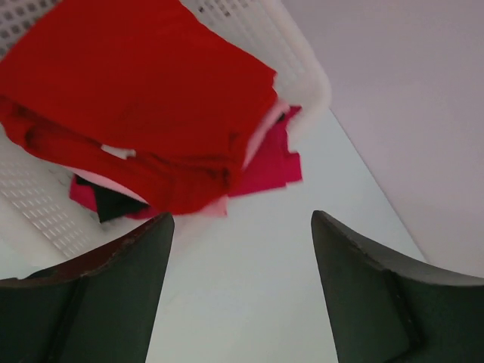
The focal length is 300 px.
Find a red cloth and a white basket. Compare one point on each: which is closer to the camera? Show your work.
Red cloth: at (122, 75), depth ≈ 27.9 cm
White basket: at (51, 230), depth ≈ 23.4 cm
Compare the depths: 23.4 < 27.9
Closer: white basket
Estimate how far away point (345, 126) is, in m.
0.50
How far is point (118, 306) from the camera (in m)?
0.09
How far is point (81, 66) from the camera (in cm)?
27.0
